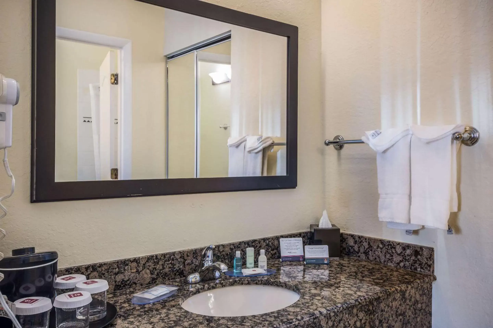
The 3D distance between the plastic amenity tray at (241,275) and the plastic-wrapped glass at (96,296) comes to 0.52 m.
From the lens, the spot at (90,165) is about 1.54 m away.
The distance between the lens and the white hand towel at (433,174) is 1.65 m.
The tissue box cover sits 1.98 m from the camera.
Relative to the camera, the spot at (347,94) sits at a depth of 2.06 m.
Of the two, the plastic amenity tray at (241,275) and the plastic-wrapped glass at (96,296), the one nearest the camera is the plastic-wrapped glass.
Between the spot at (21,47) and the spot at (311,73), the one lying at greater depth is the spot at (311,73).
Straight-line distance, the spot at (90,165) to the tissue box cover at (327,238): 0.96 m.
